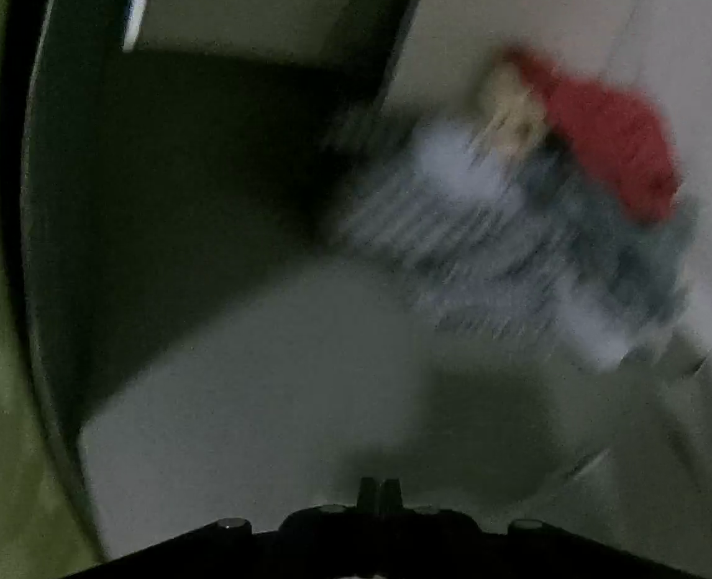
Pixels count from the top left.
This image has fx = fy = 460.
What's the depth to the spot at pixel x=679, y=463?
33.5 centimetres

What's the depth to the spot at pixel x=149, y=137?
37.0 centimetres

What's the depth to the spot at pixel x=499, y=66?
43.6 centimetres

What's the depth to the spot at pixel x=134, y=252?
30.4 centimetres

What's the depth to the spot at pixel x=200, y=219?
34.9 centimetres

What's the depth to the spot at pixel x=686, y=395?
42.7 centimetres

